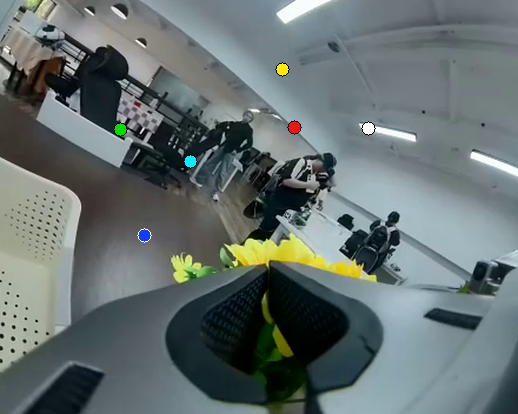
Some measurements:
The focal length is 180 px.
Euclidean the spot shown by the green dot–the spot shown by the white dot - 14.8 feet.
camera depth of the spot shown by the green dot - 7.9 feet.
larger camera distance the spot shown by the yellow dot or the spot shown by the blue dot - The spot shown by the yellow dot.
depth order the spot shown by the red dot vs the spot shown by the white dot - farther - The spot shown by the red dot.
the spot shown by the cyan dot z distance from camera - 7.8 feet.
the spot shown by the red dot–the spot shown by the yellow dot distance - 4.3 feet.
